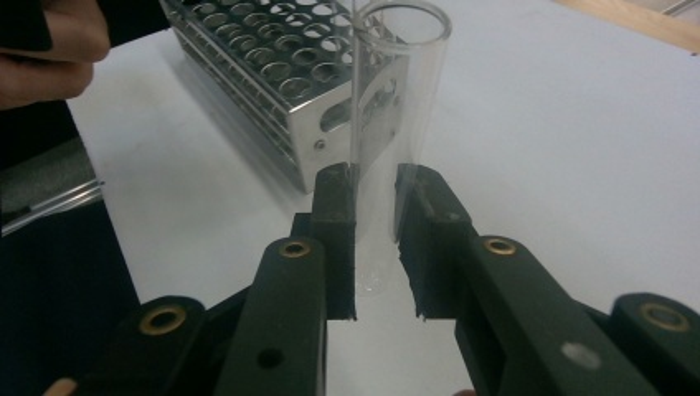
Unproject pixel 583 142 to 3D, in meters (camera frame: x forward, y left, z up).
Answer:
(0.272, -0.179, 0.043)

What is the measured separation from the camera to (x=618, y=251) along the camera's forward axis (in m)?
0.216

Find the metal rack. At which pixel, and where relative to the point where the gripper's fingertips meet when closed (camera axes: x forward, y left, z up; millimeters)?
(281,66), offset (118, 52, 93)

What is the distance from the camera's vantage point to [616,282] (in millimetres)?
204

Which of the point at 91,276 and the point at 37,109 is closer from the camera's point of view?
the point at 91,276

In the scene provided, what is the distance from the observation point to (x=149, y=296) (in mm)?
217

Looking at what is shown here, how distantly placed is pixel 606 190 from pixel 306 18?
0.245 metres

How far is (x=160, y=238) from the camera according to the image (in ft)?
0.794

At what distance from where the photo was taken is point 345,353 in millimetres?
190

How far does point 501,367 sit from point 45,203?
1382mm

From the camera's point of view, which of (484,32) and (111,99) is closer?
(111,99)

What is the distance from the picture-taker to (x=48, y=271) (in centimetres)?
27.0

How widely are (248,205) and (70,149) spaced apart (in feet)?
4.194

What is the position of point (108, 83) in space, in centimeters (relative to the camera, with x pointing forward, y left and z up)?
(35.4, 24.0, 11.5)

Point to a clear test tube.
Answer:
(397, 124)

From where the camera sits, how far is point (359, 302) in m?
0.207

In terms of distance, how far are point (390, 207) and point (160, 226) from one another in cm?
21.5

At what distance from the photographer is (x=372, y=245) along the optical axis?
95mm

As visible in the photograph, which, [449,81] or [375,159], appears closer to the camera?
[375,159]
